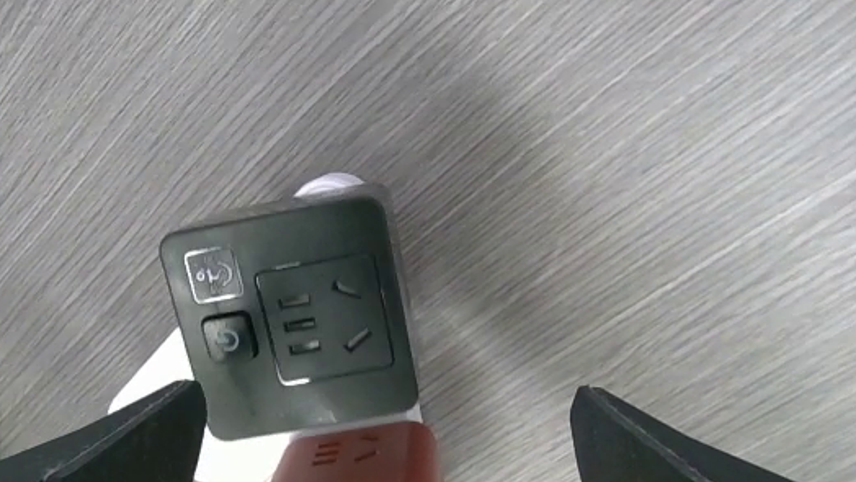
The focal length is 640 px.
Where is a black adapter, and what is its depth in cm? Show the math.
Position in the image: (286, 290)
Edge pixels: (269, 204), (310, 429)
Size in pixels = √((310 − 269)² + (429 − 204)²) = 229 px
True size ≈ 6.0 cm
Depth = focal length × true size ÷ size in pixels = 640 × 6.0 ÷ 229 = 16.8 cm
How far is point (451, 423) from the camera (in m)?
0.264
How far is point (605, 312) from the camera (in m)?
0.235
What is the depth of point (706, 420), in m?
0.237
